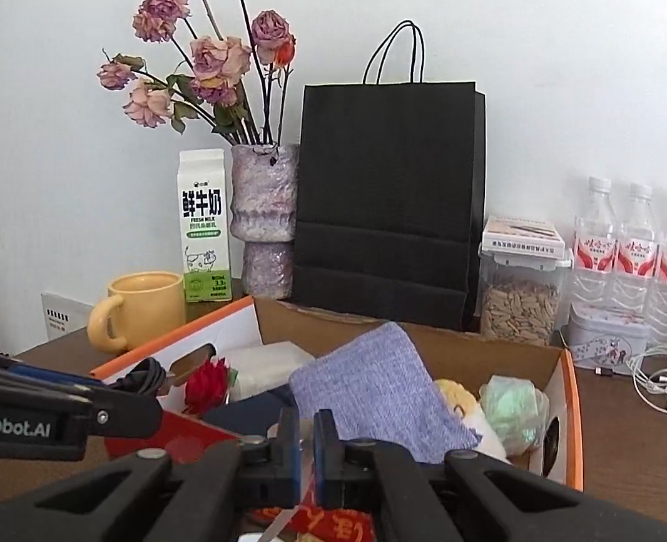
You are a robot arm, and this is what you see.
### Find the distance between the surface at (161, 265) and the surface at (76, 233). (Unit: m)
0.346 meters

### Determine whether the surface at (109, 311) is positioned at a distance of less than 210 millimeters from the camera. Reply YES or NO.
NO

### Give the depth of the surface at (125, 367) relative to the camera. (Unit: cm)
33.1 centimeters

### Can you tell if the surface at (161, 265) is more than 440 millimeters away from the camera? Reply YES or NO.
YES

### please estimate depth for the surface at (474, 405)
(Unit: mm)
315 millimeters

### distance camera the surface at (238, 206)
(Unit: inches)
27.4 inches

